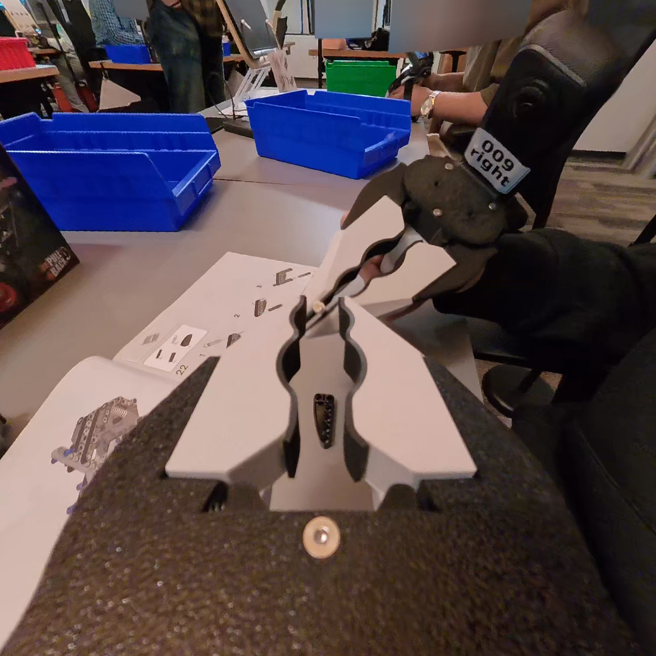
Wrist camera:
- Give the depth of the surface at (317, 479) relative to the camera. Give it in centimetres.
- 19.1 cm
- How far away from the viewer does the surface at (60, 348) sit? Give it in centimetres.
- 26.6 cm
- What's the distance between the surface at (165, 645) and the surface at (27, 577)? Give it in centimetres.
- 19.8 cm
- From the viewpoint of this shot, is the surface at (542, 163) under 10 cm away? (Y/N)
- N
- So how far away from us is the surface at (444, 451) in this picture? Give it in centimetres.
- 6.8 cm
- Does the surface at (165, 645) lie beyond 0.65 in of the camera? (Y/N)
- Y
